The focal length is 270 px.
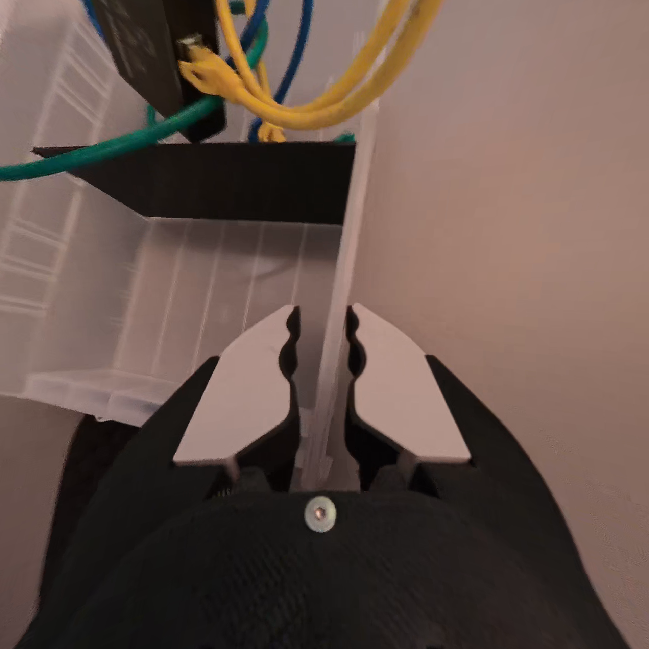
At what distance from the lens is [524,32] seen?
0.19 metres

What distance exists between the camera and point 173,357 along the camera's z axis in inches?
8.30

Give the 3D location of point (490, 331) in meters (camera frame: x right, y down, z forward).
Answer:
(0.102, 0.004, 0.168)

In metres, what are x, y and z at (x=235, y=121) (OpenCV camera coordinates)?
(-0.077, -0.174, 0.233)

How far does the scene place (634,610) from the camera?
13.4 centimetres

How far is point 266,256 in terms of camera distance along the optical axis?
0.21m

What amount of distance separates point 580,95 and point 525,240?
106 millimetres

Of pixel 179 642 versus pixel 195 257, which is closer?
pixel 179 642

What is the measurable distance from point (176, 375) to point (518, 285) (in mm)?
245

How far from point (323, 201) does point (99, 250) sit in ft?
0.56

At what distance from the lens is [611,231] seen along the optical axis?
0.532 feet

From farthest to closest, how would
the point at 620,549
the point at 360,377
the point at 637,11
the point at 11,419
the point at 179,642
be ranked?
the point at 11,419
the point at 637,11
the point at 620,549
the point at 360,377
the point at 179,642

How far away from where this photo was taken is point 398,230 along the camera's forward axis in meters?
0.19

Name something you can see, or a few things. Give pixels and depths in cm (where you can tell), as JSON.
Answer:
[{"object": "black switch", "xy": [151, 63], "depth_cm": 13.4}, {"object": "blue cord", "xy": [295, 62]}, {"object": "clear plastic bin", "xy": [196, 281]}, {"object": "green cord", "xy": [105, 147]}, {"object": "yellow ethernet plug", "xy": [196, 66], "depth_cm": 12.3}]

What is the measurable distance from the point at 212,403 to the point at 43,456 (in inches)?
10.34

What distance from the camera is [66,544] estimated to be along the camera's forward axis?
0.606 ft

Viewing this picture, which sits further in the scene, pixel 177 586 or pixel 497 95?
pixel 497 95

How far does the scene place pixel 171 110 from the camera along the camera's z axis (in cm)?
14.6
